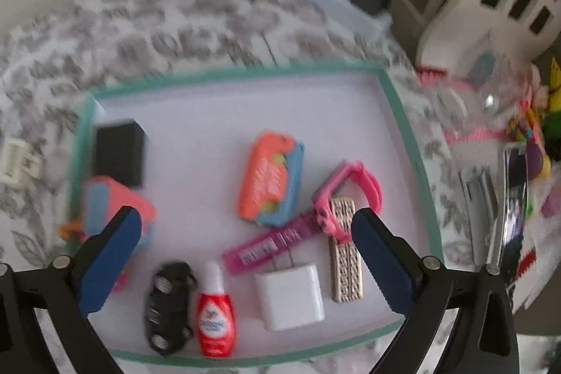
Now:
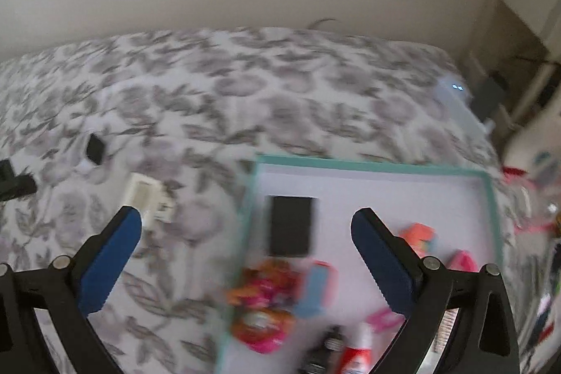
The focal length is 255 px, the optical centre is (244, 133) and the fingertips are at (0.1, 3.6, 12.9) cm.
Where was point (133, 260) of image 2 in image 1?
[19, 218]
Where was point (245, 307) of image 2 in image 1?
[78, 243]
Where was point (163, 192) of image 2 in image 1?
[32, 151]
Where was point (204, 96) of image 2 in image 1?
[65, 56]
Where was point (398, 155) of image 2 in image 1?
[251, 63]
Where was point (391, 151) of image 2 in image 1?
[243, 60]
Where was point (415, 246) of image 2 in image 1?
[271, 160]
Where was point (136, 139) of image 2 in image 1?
[16, 111]
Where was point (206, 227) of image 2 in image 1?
[63, 174]
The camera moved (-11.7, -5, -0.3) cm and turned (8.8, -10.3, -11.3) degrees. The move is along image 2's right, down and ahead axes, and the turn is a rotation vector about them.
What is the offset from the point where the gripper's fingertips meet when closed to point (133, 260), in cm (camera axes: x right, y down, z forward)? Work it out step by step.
Match in image 1: (19, 218)
Lens distortion: too large to triangulate
Estimated depth ≈ 21.8 cm
Right of the camera ≈ -11.2 cm
Down from the camera ≈ 12.8 cm
Offset = (right, down, depth) - fingertips = (-11.2, 12.8, 21.8) - (0.1, 3.6, 12.9) = (-11.3, 9.2, 8.9) cm
Would closing now pinch that exact spot? no
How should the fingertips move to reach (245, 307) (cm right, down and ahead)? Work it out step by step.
Match in image 1: (78, 243)
Lens distortion: too large to triangulate
Estimated depth ≈ 16.7 cm
Right of the camera ≈ 0.1 cm
Down from the camera ≈ 13.7 cm
Offset = (right, down, depth) - fingertips = (0.1, 13.7, 16.7) - (0.1, 3.6, 12.9) = (0.0, 10.1, 3.8) cm
Would closing now pinch that exact spot? no
